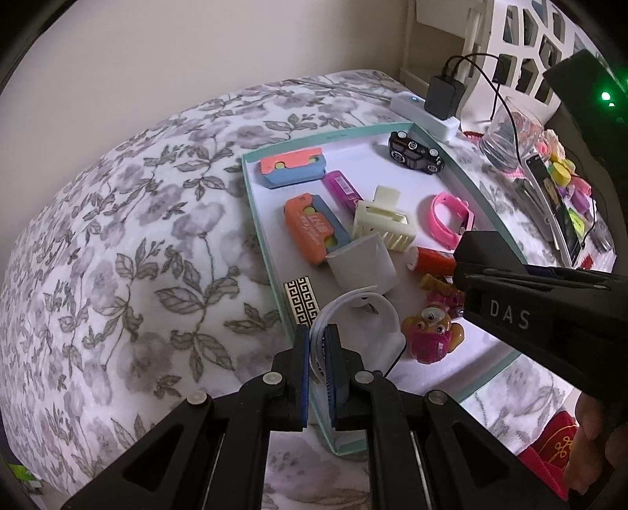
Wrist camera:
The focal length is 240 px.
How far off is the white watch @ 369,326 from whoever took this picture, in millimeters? ~182 mm
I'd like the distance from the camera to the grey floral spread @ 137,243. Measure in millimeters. ~233 mm
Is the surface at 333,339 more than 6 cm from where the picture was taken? Yep
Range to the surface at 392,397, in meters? ~0.065 m
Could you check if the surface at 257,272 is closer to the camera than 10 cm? Nope
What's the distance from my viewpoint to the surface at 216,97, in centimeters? ~38.2 cm
